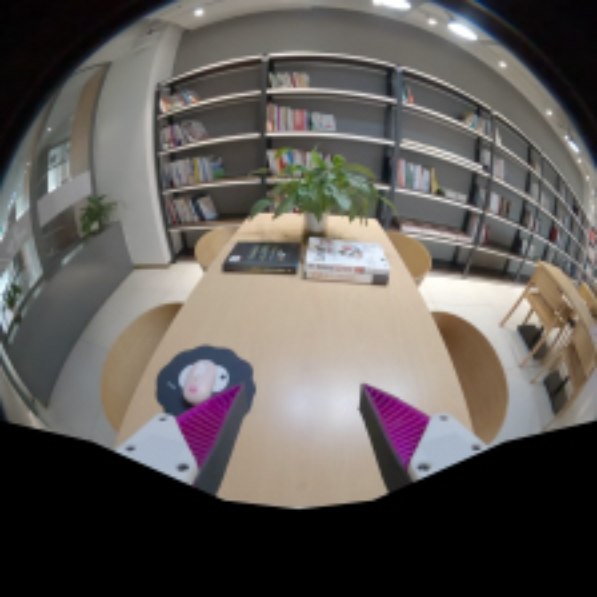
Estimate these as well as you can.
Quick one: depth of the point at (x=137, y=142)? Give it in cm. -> about 142.7 centimeters
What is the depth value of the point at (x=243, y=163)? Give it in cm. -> about 202.0 centimeters
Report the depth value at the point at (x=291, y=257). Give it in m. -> about 0.776 meters
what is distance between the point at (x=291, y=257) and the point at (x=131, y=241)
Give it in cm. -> about 240.4 centimeters
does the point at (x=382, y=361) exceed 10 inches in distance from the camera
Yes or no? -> yes
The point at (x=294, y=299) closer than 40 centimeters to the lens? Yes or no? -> no
